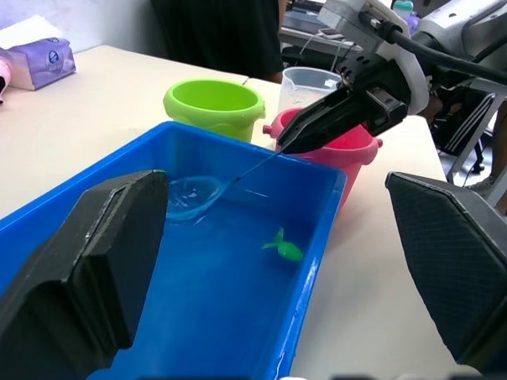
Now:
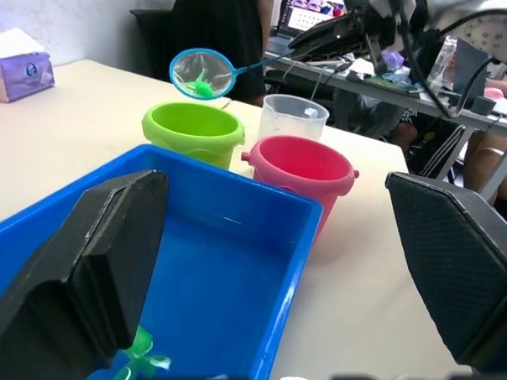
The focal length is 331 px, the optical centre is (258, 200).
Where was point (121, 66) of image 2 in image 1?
[138, 50]
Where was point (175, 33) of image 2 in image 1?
[189, 13]
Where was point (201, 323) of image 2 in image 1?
[230, 290]
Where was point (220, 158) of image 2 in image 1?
[241, 132]
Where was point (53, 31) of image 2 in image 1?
[71, 18]
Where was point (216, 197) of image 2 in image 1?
[239, 170]
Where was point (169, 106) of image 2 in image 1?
[189, 84]
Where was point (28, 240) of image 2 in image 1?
[64, 214]
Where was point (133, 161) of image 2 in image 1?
[157, 138]
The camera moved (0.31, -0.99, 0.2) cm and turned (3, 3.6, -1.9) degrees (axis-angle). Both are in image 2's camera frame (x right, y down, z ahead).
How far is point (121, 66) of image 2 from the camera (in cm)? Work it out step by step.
In image 1: (138, 50)
Lens distortion: small
With the camera's turn undone = (138, 50) rotated by (-3, -3.6, 1.9) degrees = (122, 63)
Disparity in y = 63 - 66 = -3 px, too small to triangulate
Estimated depth ≈ 89.3 cm
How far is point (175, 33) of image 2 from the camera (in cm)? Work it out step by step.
In image 1: (189, 13)
Lens distortion: small
With the camera's turn undone = (189, 13) rotated by (-3, -3.6, 1.9) degrees = (175, 30)
Disparity in y = 30 - 33 = -3 px, too small to triangulate
Estimated depth ≈ 92.9 cm
